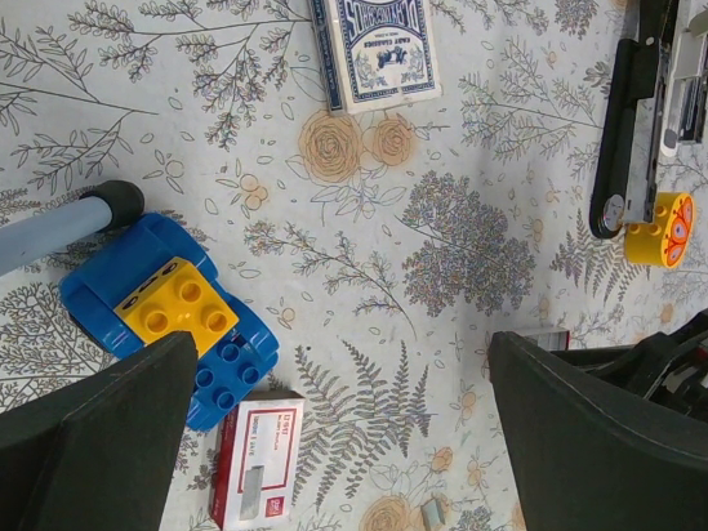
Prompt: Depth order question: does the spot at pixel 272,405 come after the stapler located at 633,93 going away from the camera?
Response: no

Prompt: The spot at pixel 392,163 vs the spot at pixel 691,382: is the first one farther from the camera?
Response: yes

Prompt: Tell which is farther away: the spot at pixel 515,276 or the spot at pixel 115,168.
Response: spot at pixel 515,276

